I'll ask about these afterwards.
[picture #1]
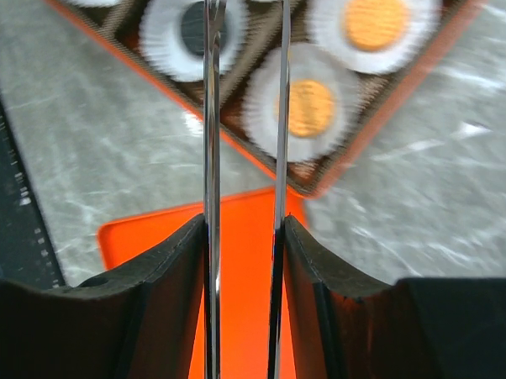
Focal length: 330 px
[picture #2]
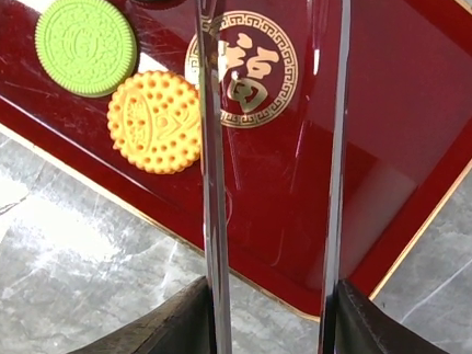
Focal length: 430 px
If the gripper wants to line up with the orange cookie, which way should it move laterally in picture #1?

right

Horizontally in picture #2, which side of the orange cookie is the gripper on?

right

